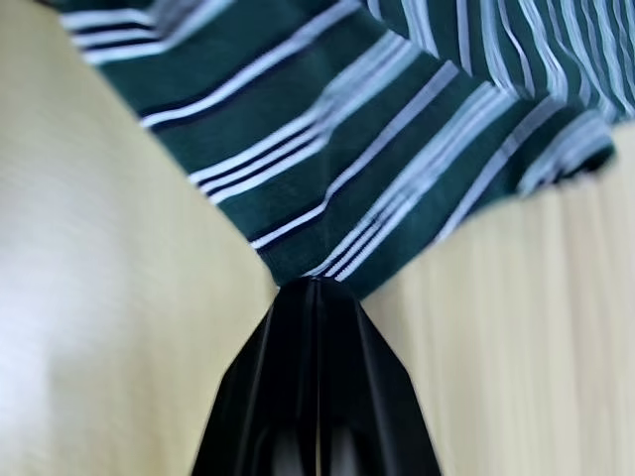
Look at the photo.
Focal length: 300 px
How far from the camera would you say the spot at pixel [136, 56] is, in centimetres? Approximately 10.2 cm.
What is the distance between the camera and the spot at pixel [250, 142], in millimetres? Estimated at 107 mm.
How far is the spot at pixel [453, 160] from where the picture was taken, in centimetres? 13.5 cm.
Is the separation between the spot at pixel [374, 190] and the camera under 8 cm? no
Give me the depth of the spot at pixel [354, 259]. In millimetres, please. The spot at pixel [354, 259] sits about 115 mm away.
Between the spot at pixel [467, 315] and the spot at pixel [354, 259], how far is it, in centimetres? Approximately 7.3 cm.
